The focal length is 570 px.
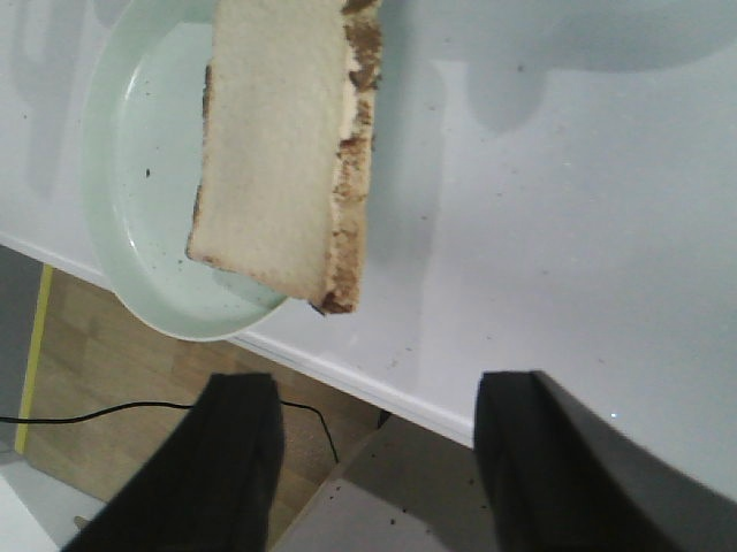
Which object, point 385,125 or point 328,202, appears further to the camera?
point 385,125

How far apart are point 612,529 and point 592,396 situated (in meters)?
0.13

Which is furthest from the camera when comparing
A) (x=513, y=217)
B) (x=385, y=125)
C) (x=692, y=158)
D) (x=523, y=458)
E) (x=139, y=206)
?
(x=139, y=206)

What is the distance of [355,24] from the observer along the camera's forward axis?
0.643ft

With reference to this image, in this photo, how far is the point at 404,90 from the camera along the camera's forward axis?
23.8 centimetres

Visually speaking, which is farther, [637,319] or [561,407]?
[637,319]

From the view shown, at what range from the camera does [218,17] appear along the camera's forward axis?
0.26 m

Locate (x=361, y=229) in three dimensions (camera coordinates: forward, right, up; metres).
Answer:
(0.202, -0.001, 0.012)

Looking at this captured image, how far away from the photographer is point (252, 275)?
0.23m

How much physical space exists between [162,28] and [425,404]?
240 mm

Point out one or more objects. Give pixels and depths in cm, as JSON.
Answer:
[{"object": "plate", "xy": [138, 151], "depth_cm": 32.0}]

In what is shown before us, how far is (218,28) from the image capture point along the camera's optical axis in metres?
0.26

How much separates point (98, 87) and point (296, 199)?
0.17 meters

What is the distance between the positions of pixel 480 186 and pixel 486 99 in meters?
0.03

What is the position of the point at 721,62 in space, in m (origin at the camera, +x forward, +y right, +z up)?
(0.183, 0.114, 0.064)

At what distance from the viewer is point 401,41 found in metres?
0.24

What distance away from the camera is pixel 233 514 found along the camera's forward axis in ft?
0.25

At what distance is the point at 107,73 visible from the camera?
0.32 m
